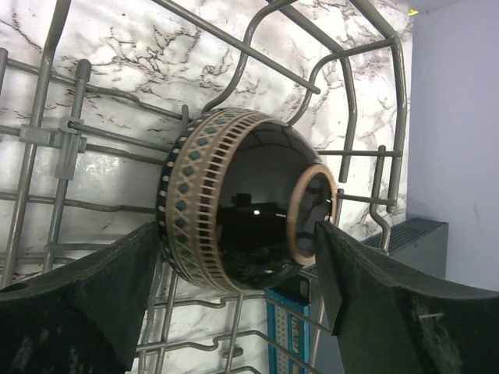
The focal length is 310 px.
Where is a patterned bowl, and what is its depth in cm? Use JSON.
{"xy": [245, 191], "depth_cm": 12.7}
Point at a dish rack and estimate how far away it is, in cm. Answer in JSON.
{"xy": [66, 139], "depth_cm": 14.4}
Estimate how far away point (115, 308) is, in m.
0.100
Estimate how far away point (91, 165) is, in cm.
16.1
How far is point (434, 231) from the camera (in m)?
0.375
